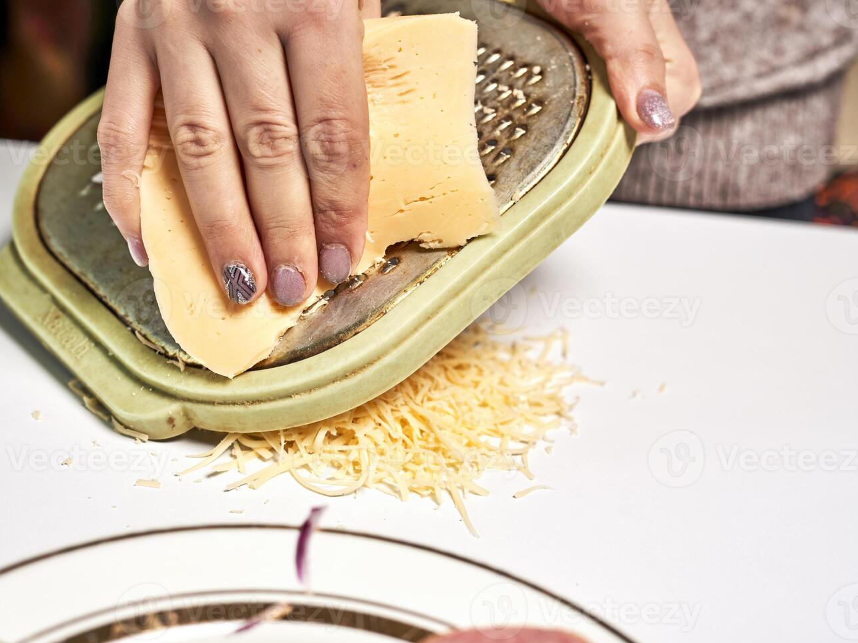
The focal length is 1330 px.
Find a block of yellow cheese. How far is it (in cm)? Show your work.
Pixel: (398, 187)
Edges: (163, 317), (475, 73)
Size in the image = √((475 − 163)² + (317 − 73)²) = 396 px
True size ≈ 11.1 cm
Depth = focal length × true size / size in the image = 1330 × 11.1 / 396 = 37.3 cm
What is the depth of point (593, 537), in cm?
35.8
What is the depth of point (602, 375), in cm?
42.4
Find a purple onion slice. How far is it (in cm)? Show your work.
Pixel: (306, 543)
Edges: (300, 583), (314, 506)
Size in the image = √((314 − 300)² + (583 − 506)²) = 78 px
True size ≈ 2.1 cm
Depth = focal length × true size / size in the image = 1330 × 2.1 / 78 = 35.8 cm
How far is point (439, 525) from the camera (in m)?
0.36
